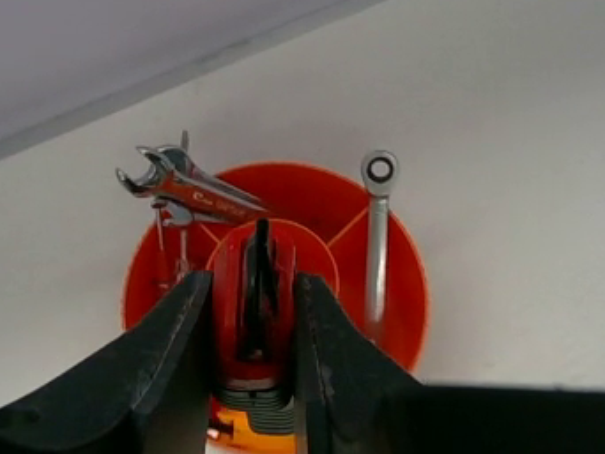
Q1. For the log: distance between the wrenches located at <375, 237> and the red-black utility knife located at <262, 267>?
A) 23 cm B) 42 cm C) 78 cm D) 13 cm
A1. A

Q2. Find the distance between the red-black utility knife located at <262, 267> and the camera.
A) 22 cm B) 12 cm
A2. B

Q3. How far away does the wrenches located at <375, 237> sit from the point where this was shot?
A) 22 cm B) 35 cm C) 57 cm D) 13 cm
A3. B

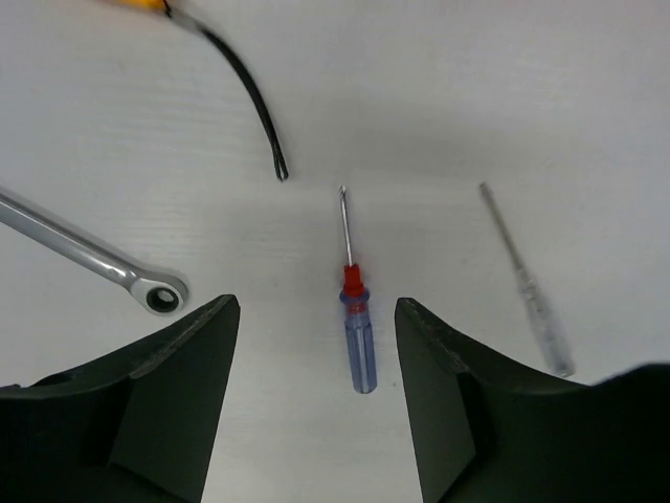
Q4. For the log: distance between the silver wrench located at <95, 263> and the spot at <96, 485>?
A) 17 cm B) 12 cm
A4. A

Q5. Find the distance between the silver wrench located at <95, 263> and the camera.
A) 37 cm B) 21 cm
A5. B

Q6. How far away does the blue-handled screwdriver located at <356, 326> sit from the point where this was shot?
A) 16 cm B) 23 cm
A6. B

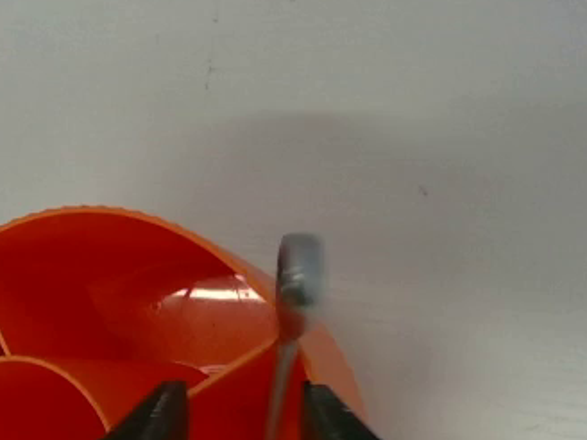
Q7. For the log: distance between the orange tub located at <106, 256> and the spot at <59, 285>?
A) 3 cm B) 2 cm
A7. B

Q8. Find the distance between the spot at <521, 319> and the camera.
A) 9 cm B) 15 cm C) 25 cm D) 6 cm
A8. C

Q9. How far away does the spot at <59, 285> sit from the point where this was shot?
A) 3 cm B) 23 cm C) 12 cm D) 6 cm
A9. B

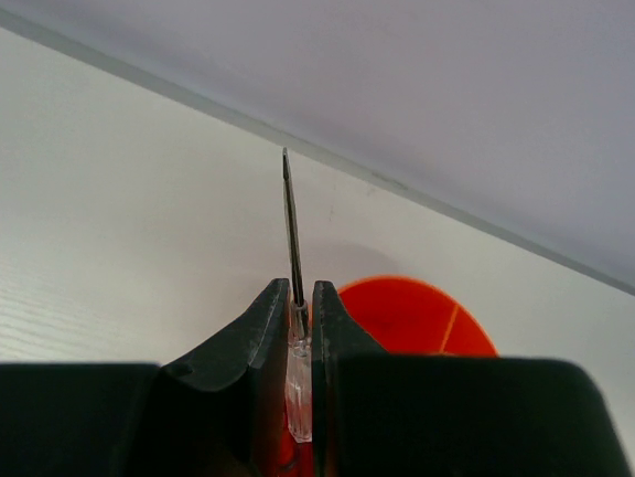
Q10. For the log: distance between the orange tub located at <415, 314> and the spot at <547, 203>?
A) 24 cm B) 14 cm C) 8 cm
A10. A

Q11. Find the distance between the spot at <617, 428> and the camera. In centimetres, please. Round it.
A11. 3 cm

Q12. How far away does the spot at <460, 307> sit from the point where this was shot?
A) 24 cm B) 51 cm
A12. A

